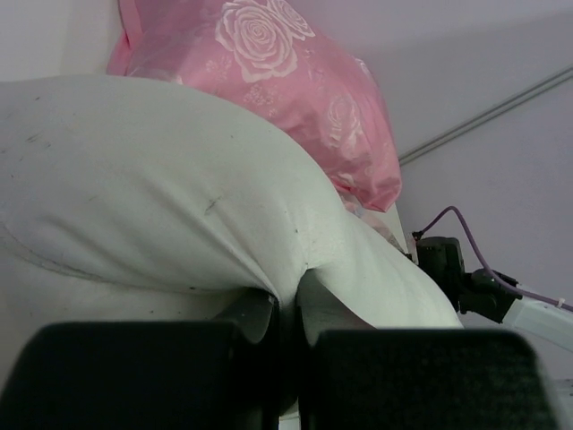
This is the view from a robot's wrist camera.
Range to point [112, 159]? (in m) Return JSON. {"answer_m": 0.140}
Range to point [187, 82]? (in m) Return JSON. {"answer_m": 0.462}
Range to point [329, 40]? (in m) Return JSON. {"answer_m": 0.679}
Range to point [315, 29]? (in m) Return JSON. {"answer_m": 0.642}
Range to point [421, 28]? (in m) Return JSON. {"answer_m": 0.816}
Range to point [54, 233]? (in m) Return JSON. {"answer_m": 0.133}
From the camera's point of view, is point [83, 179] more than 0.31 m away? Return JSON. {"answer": false}
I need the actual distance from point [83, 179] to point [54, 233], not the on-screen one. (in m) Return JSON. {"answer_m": 0.023}
